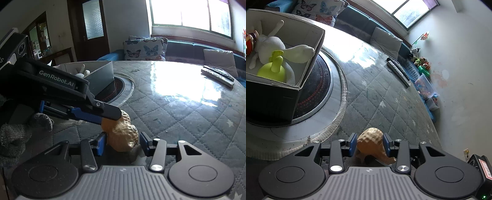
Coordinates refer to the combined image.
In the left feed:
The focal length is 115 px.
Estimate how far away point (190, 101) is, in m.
0.233
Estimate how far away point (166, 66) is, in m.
0.453
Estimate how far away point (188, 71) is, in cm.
39.5
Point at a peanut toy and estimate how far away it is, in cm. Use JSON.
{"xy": [121, 135], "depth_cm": 12.3}
